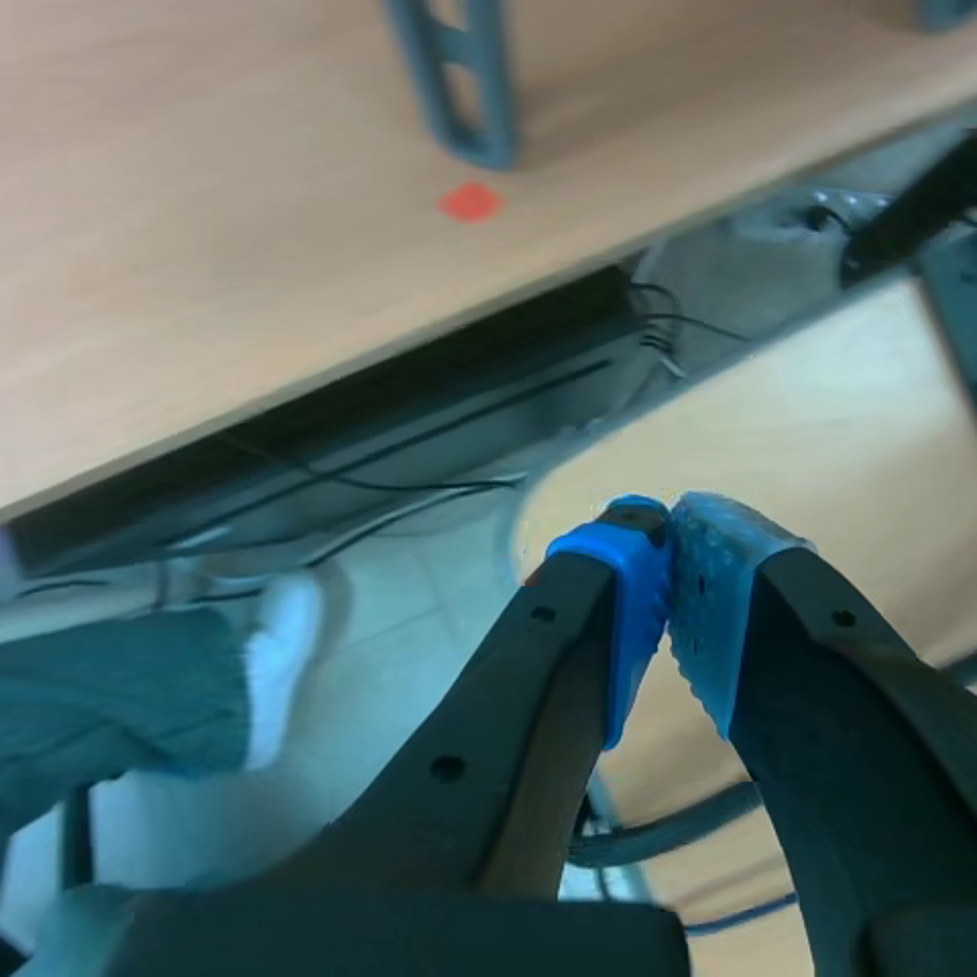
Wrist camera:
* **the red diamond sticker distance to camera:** 40 centimetres
